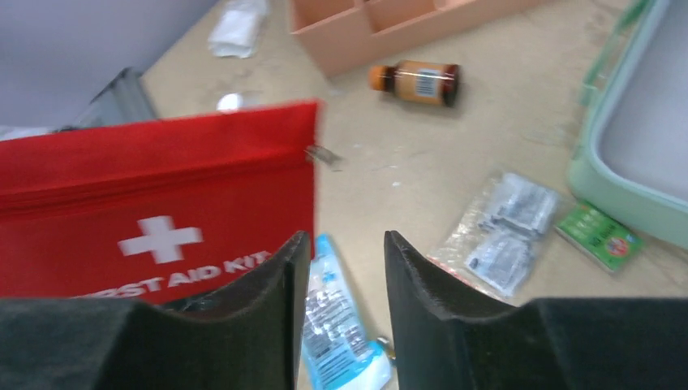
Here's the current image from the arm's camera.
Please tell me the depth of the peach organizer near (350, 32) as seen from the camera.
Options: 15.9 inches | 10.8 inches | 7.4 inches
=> 15.9 inches
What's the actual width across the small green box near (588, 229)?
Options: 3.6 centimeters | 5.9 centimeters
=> 3.6 centimeters
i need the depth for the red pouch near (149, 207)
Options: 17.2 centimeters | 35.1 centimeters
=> 17.2 centimeters
